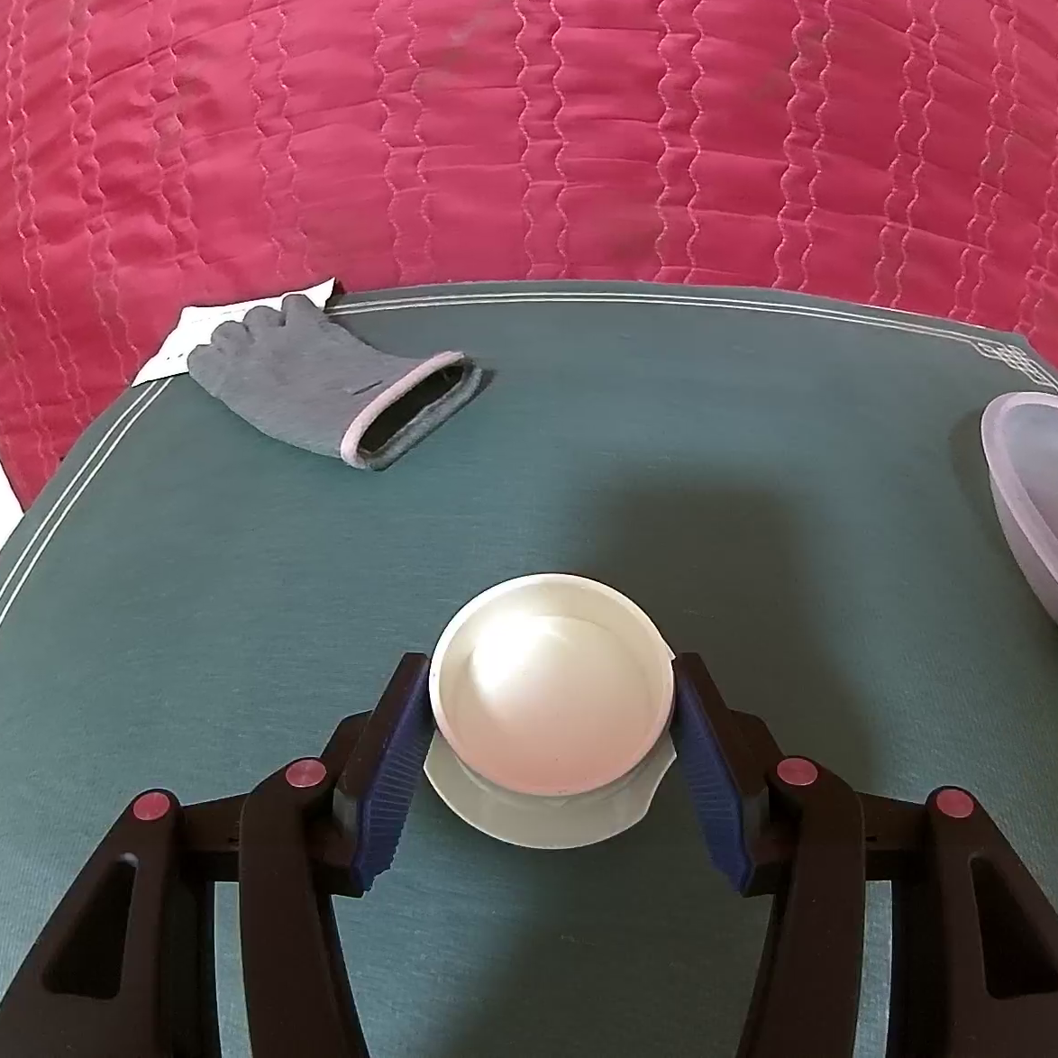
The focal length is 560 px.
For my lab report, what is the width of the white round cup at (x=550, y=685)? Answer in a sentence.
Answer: To grasp the white round cup at (x=550, y=685), the gripper must open about 1.9 inches.
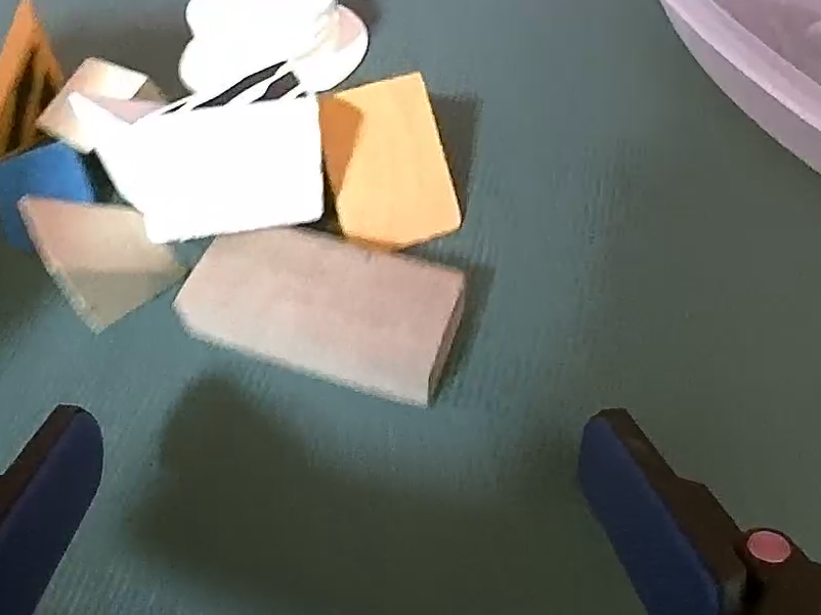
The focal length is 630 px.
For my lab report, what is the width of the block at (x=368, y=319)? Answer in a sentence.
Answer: To grasp the block at (x=368, y=319), the gripper must open about 1.2 inches.
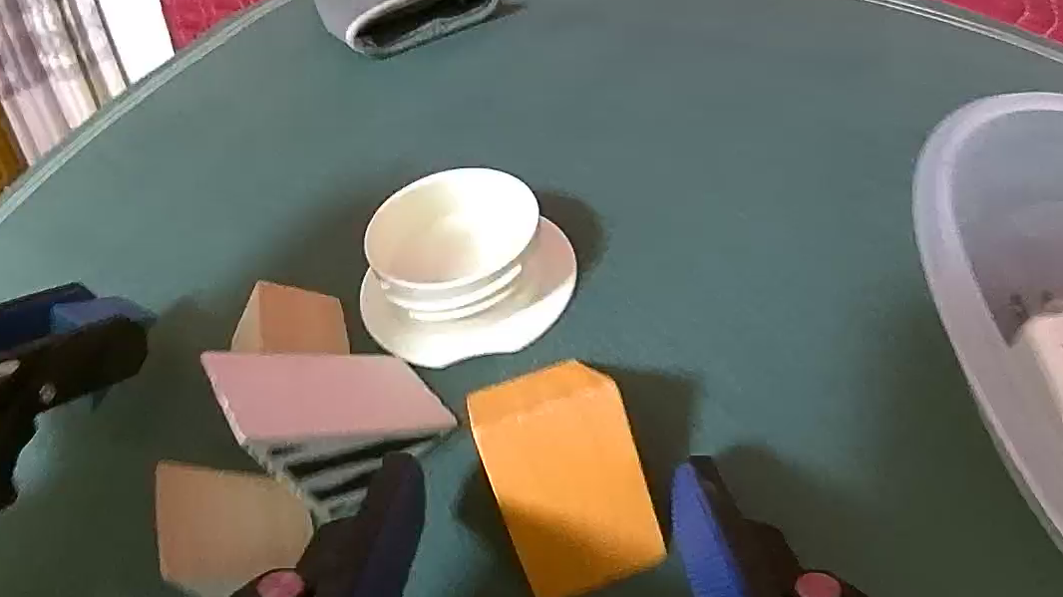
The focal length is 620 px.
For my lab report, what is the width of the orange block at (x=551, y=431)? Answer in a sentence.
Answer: To grasp the orange block at (x=551, y=431), the gripper must open about 1.1 inches.
